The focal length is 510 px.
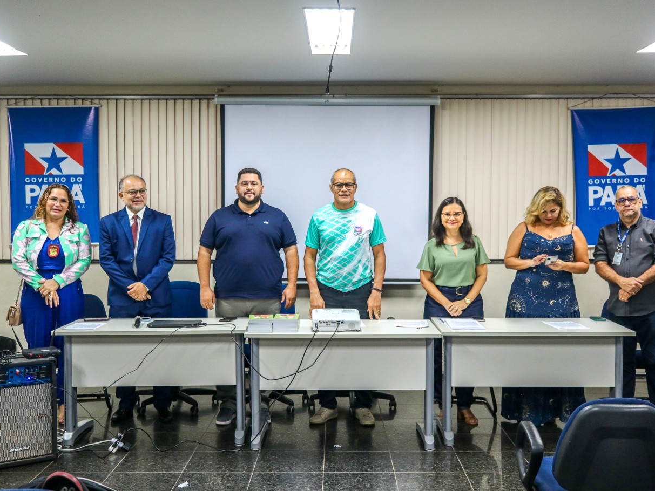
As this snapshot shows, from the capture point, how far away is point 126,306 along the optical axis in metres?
3.61

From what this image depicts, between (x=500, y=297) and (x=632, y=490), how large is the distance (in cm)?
325

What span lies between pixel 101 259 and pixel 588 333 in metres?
3.21

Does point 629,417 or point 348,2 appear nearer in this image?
point 629,417

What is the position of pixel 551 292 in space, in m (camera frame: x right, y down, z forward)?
(1.51, 0.31, 3.43)

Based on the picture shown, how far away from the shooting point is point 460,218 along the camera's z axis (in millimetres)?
3502

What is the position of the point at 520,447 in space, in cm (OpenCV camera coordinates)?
(79, 83, 209)

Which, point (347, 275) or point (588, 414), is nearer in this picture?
point (588, 414)

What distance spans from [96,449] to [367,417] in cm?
171

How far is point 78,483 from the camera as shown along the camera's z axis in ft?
4.04

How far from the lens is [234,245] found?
3.63 m

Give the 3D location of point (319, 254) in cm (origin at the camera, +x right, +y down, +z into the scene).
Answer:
(-6, 7, 365)

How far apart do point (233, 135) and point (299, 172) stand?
70 centimetres

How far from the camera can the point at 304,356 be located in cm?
313

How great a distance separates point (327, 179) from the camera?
189 inches

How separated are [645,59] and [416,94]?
1845 mm

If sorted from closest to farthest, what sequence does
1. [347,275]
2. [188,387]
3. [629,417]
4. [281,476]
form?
[629,417]
[281,476]
[347,275]
[188,387]

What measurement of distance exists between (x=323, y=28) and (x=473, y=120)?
1950mm

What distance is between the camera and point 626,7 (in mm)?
3027

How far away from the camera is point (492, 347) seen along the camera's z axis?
123 inches

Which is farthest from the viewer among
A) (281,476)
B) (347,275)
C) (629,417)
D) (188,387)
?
(188,387)

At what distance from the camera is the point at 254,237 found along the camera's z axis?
3.63 m
